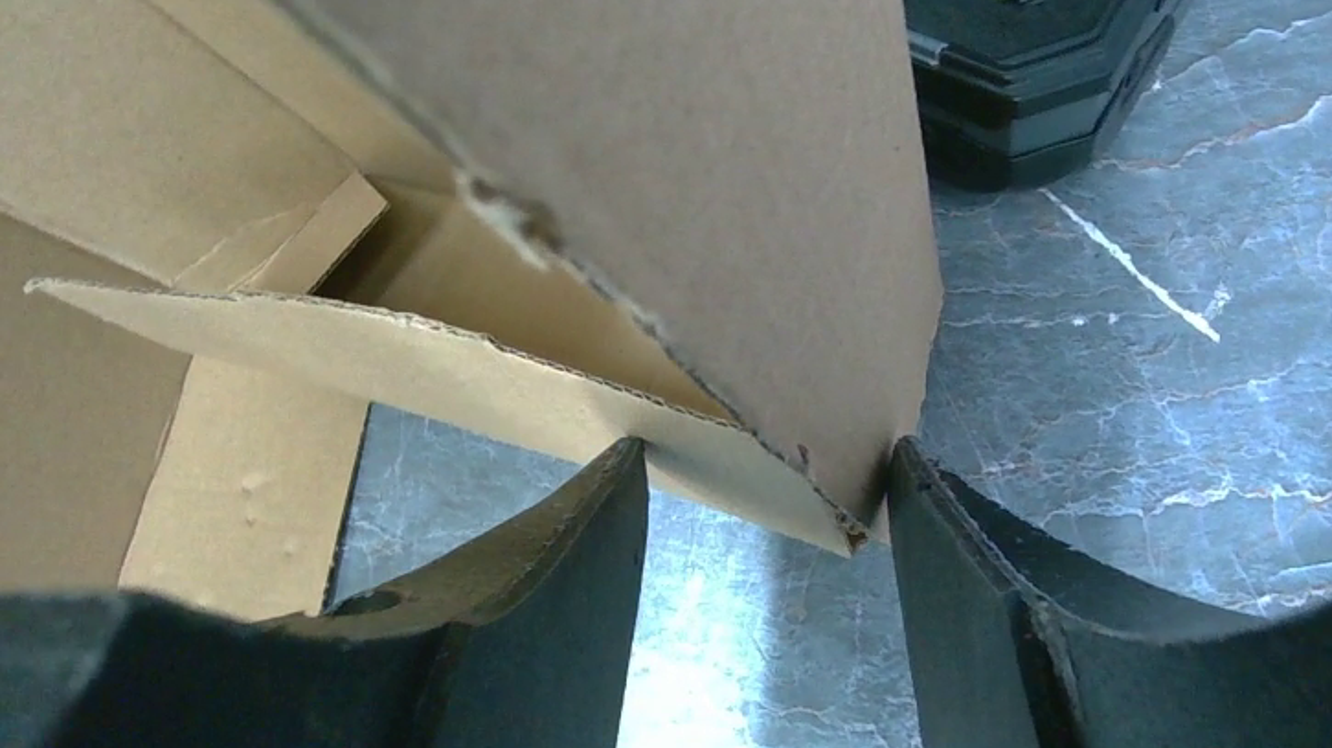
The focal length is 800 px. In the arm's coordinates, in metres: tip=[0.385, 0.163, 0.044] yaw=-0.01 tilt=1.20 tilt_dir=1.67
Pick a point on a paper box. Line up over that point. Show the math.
Paper box: at (625, 250)
Spot straight below the gripper: (766, 452)
Error right in the picture ≈ 0.012 m (measured in the arm's xy plane; from this camera angle, the point appears left of the landing spot)
Error up in the picture ≈ 0.000 m
Picture right, in the arm's axes = (cos(yaw), sin(yaw)) = (cos(-0.01), sin(-0.01)) = (1.000, -0.010)
Picture up, in the arm's axes = (-sin(yaw), cos(yaw)) = (0.010, 1.000)
Move = error right × picture right + error up × picture up = 0.012 × (1.000, -0.010) + 0.000 × (0.010, 1.000) = (0.012, 0.000) m
Goal = tip + move = (0.385, 0.163) + (0.012, 0.000) = (0.397, 0.163) m
Distance to move = √(0.012² + 0.000²) = 0.012 m
Lined up to begin with (within 0.02 m)? 0.012 < 0.02, so yes
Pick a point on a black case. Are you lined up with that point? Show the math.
Black case: at (1029, 70)
Spot straight below the gripper: (766, 452)
Error right in the picture ≈ 0.051 m
Error up in the picture ≈ 0.058 m
Picture right, in the arm's axes = (cos(yaw), sin(yaw)) = (cos(-0.01), sin(-0.01)) = (1.000, -0.010)
Picture up, in the arm's axes = (-sin(yaw), cos(yaw)) = (0.010, 1.000)
Move = error right × picture right + error up × picture up = 0.051 × (1.000, -0.010) + 0.058 × (0.010, 1.000) = (0.052, 0.057) m
Goal = tip + move = (0.385, 0.163) + (0.052, 0.057) = (0.437, 0.220) m
Distance to move = √(0.052² + 0.057²) = 0.077 m
Lined up (within 0.02 m)? 0.077 ≥ 0.02, so no
